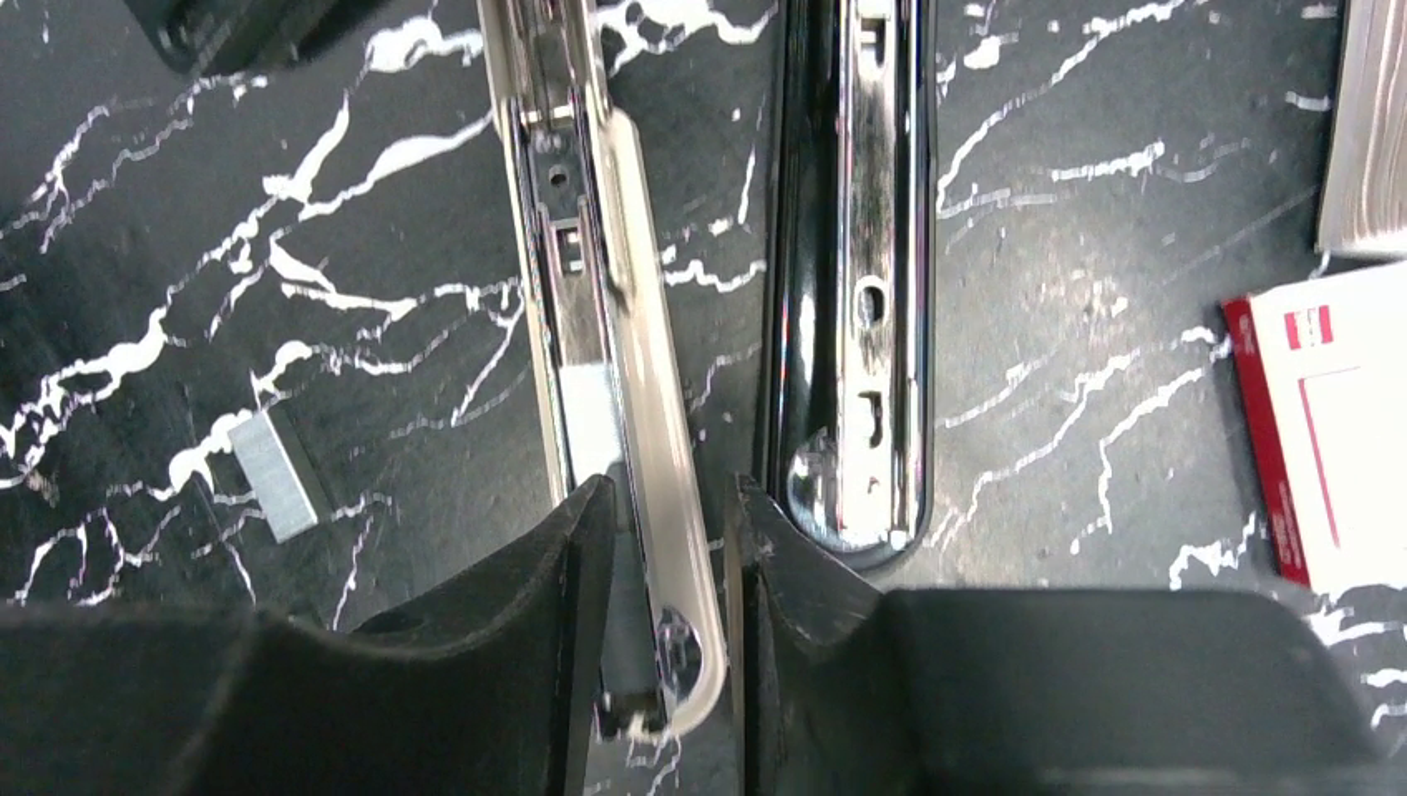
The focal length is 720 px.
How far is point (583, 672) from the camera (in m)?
0.12
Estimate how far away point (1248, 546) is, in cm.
17.0
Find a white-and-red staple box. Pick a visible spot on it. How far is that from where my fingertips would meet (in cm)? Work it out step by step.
Where the fingertips would meet: at (666, 490), depth ≈ 14.9 cm
White-and-red staple box: at (1328, 423), depth ≈ 15.9 cm
Ahead = object depth - fingertip depth = 15.9 - 14.9 = 1.0 cm
Right of the fingertips ≈ 14.7 cm
Down from the fingertips ≈ -1.4 cm
Total distance = √(ahead² + right² + down²) = √(1.0² + 14.7² + (-1.4)²) = 14.8 cm
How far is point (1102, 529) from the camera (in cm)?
17.3
